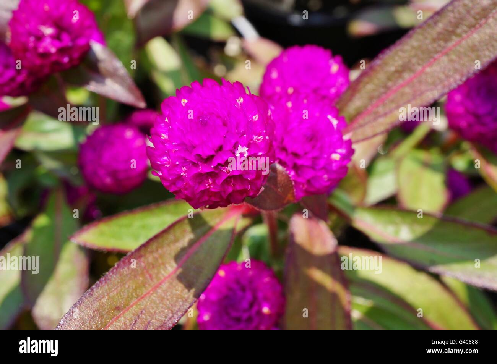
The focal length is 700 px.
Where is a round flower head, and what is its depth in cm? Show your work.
Pixel: (213, 143)
Endpoints: (188, 201), (239, 83)
Apparent size = √((239 − 188)² + (201 − 83)²) = 129 px
True size ≈ 2.2 cm
Distance from the camera = focal length × true size / apparent size = 700 × 2.2 / 129 = 11.9 cm
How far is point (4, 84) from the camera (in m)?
0.15
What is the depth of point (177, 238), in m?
0.14
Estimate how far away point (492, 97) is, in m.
0.17
